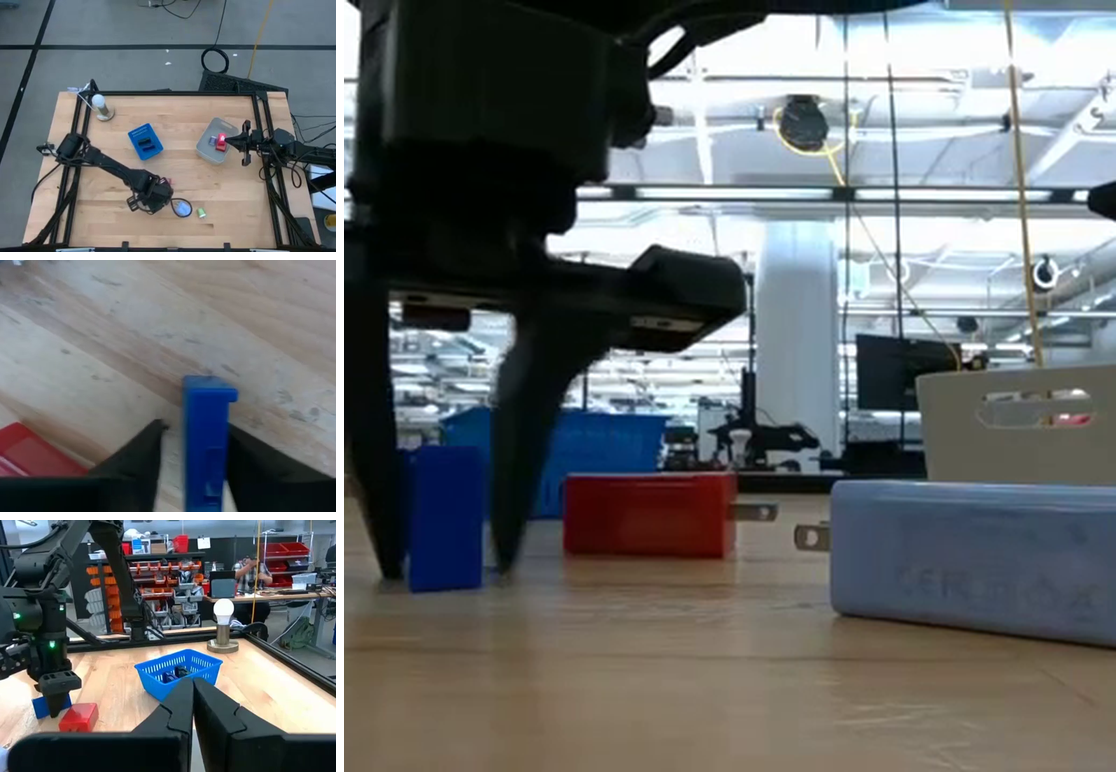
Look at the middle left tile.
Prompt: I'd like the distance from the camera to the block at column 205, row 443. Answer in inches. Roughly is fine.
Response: 3 in

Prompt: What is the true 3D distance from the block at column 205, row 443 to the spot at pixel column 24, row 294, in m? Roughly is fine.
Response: 0.10 m

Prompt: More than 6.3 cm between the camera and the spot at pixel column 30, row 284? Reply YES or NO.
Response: YES

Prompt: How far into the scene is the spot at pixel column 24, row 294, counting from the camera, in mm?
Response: 102 mm

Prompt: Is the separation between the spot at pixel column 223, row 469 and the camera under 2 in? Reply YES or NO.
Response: NO

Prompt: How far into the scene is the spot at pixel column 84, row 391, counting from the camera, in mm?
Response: 108 mm

